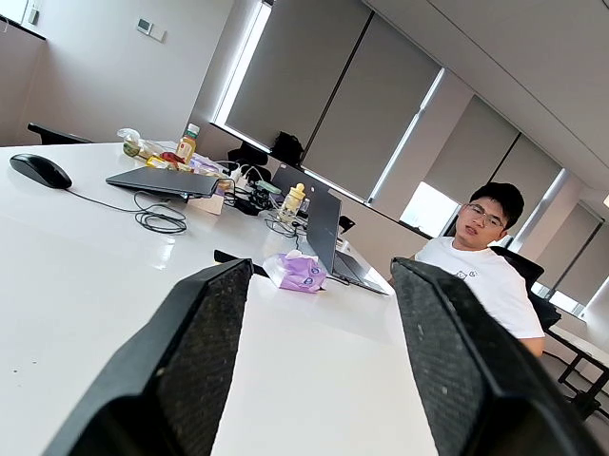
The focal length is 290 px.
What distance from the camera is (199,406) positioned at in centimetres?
6.4

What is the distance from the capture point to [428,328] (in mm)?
74

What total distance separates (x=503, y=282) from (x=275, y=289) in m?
0.821

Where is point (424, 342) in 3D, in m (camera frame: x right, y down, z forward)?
(0.029, 0.025, 0.076)

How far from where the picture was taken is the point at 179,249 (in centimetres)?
55.7

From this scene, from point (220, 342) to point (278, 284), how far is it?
552 mm

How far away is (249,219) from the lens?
3.328ft

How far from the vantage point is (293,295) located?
620 millimetres

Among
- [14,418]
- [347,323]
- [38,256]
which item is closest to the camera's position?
[14,418]

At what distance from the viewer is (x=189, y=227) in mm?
679

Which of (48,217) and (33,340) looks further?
(48,217)

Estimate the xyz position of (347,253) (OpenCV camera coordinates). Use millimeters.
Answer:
(146, 30, 1285)

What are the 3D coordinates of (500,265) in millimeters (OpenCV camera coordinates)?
(657, 68, 1029)

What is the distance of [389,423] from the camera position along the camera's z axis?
0.402m

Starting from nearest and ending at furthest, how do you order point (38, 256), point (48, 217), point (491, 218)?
point (38, 256)
point (48, 217)
point (491, 218)

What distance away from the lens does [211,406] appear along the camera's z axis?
70 mm

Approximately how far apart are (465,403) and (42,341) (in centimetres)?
34.8

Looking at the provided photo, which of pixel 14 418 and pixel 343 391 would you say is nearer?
pixel 14 418

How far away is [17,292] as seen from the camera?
29.5 cm

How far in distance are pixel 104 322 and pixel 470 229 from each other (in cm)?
110.3

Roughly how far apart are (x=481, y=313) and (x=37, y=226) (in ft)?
1.804

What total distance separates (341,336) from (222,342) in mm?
512

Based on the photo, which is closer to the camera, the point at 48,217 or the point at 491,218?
the point at 48,217
